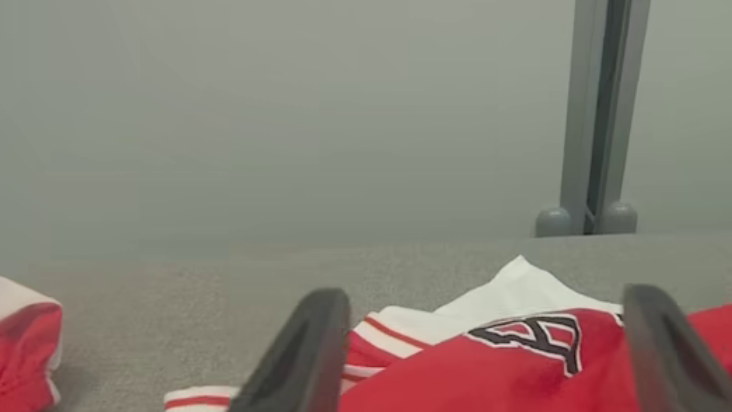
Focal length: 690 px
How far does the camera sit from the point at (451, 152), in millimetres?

Roughly 726 mm.

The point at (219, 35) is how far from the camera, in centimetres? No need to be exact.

Roughly 70 cm.

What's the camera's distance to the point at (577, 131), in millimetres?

Roughly 705 mm.

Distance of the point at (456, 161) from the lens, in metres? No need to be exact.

0.73 m from the camera.

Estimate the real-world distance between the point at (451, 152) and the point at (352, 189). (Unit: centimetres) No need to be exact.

12 cm

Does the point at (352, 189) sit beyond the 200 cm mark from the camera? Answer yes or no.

No.

